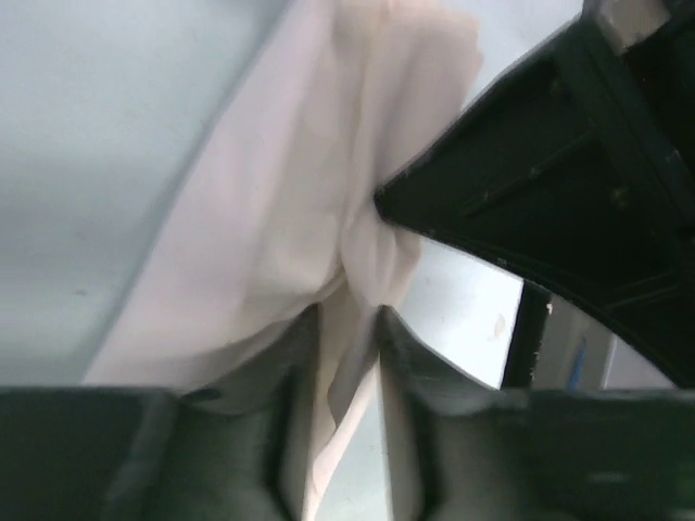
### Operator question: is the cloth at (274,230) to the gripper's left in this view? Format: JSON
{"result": true}

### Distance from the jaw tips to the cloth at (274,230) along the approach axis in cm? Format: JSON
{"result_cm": 1.4}

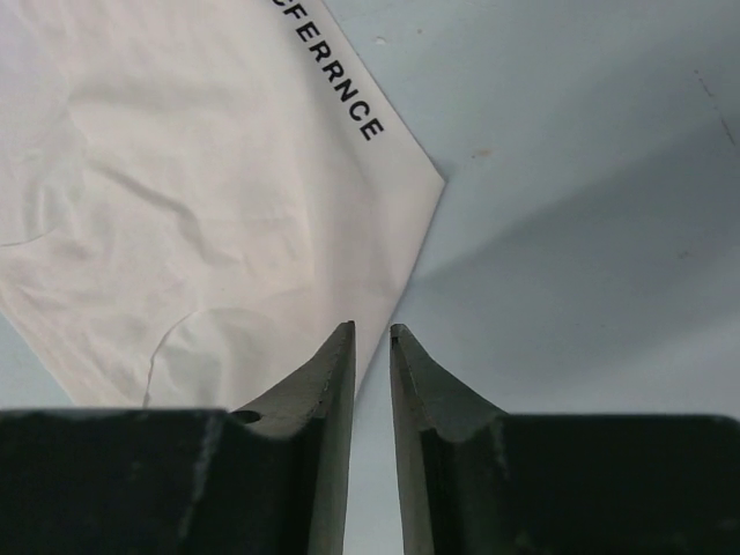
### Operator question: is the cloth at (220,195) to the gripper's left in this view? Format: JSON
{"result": true}

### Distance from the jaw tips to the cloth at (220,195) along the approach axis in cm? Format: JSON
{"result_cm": 7.3}

